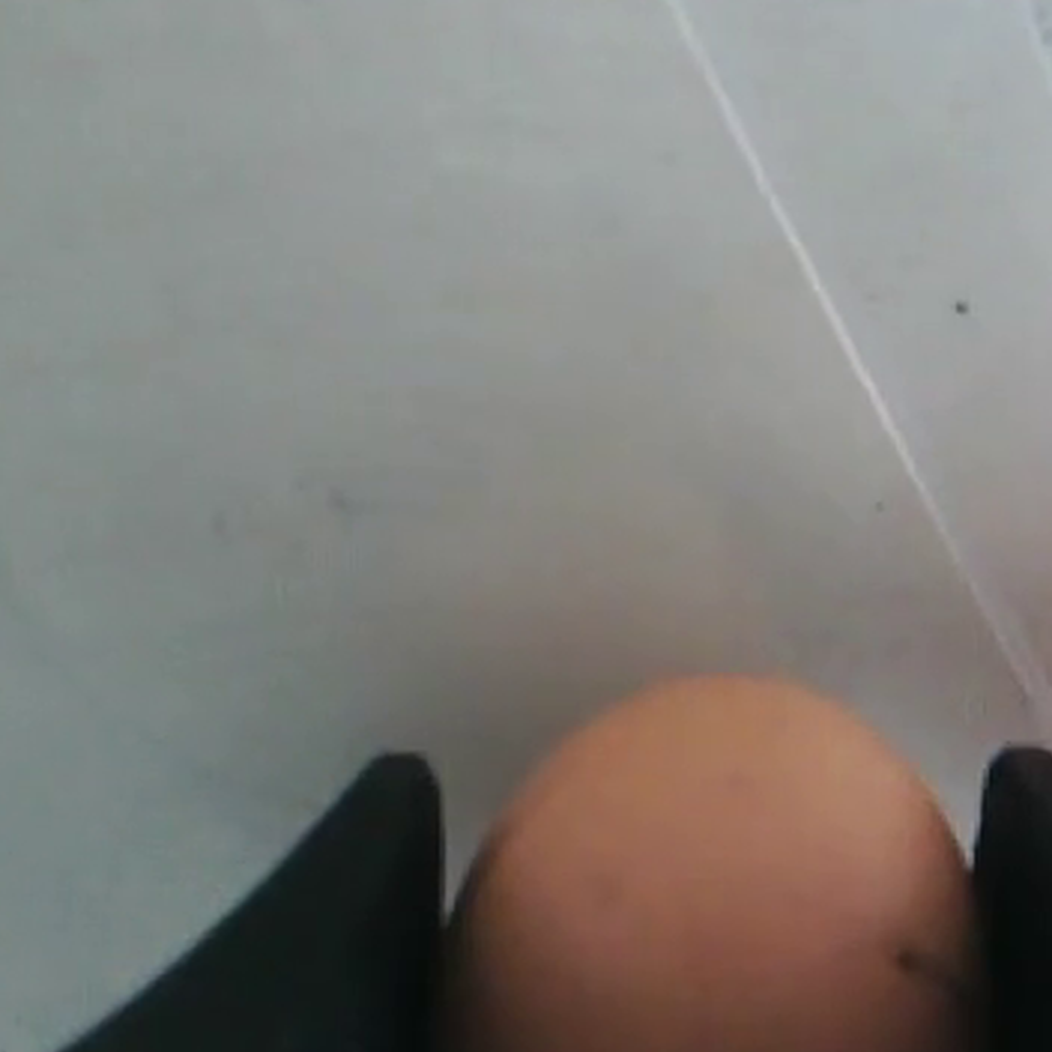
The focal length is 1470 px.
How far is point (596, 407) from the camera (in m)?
0.12
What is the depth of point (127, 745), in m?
0.12
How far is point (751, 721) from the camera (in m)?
0.10
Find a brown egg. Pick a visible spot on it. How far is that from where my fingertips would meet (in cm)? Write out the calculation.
Where the fingertips would meet: at (712, 857), depth ≈ 12.0 cm
Brown egg: at (712, 1005), depth ≈ 9.0 cm
Ahead = object depth − fingertip depth = 9.0 − 12.0 = -3.0 cm
Right of the fingertips ≈ 0.0 cm
Down from the fingertips ≈ 0.1 cm
Total distance = √(ahead² + right² + down²) = √((-3.0)² + 0.0² + 0.1²) = 3.0 cm
